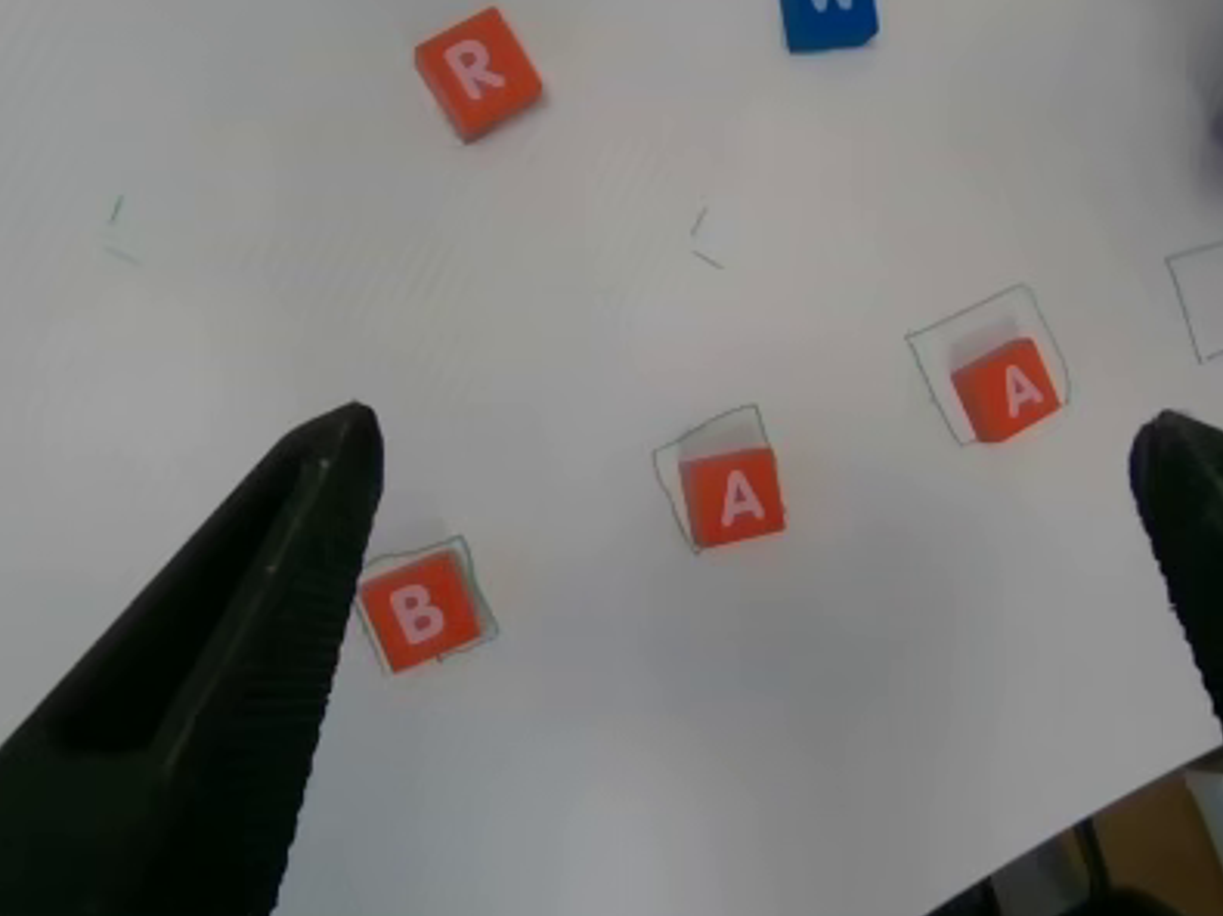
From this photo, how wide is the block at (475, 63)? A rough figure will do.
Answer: About 31 millimeters.
